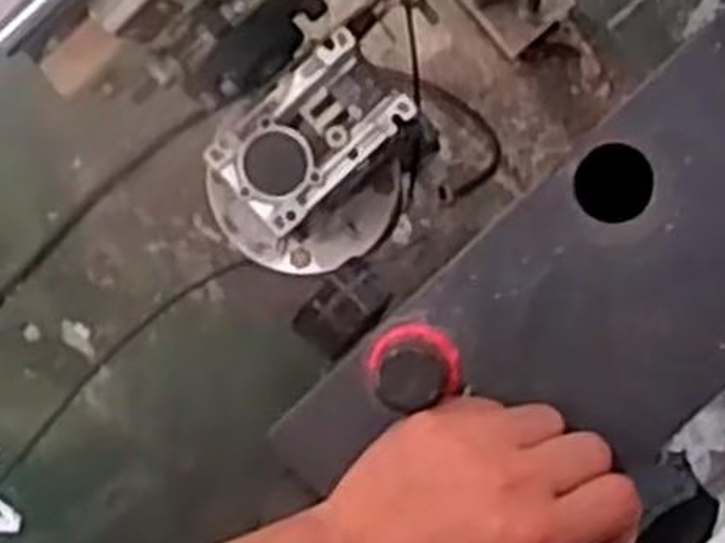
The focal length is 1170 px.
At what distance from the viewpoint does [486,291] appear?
47.3 centimetres

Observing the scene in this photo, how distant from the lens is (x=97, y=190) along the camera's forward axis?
57.97 inches

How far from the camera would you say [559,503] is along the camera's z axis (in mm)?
429

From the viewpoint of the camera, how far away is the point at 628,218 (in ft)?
1.54

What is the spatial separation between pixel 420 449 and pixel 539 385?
6.7cm

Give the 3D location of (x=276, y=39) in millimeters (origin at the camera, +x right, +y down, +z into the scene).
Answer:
(-52, -148, 795)

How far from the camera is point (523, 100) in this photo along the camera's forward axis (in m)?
1.39

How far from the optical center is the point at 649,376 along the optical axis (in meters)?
0.47

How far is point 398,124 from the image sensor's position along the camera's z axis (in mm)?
754

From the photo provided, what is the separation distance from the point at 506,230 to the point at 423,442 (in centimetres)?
9.6

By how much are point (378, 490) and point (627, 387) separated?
115 millimetres

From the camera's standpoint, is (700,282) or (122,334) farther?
(122,334)

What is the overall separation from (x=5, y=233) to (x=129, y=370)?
0.704ft

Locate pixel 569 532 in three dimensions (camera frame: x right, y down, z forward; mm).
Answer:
(77, 98, 425)

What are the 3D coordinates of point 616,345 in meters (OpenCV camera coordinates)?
(0.105, 0.030, 0.473)

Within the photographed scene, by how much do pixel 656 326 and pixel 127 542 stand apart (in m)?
1.12

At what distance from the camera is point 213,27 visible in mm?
714

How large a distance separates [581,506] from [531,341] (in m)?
0.07

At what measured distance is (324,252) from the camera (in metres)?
0.87
